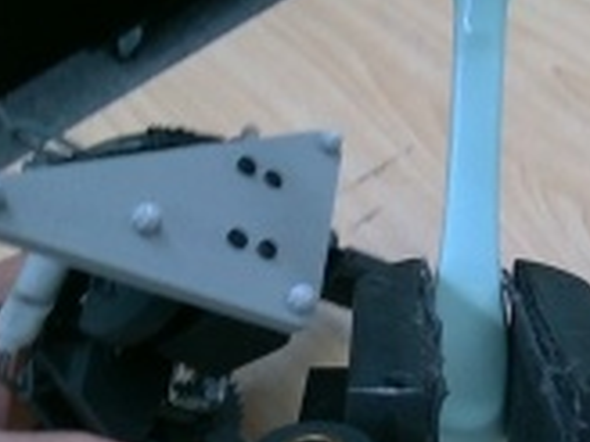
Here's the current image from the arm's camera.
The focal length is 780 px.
Depth check: is the toothbrush at <469, 170> in front of point <19, 26> from the camera's point of view? Answer: yes
Is point <109, 23> less than 0.6 metres from the camera? Answer: no
What's the distance to point <570, 185> from the camera position (m)? No need to be exact. Answer: 0.31 metres
Depth to point <95, 188>, please. [m] No need to be exact. Answer: 0.16 metres
Point <214, 353> is how far from the camera (m)? No need to be exact. Answer: 0.19 metres
Which sits closer to the camera, point <307, 52> or point <37, 328>, in this frame? Answer: point <37, 328>
Distance from the toothbrush at <469, 170> to point <570, 185> (m)? No need to be exact. Answer: 0.23 metres
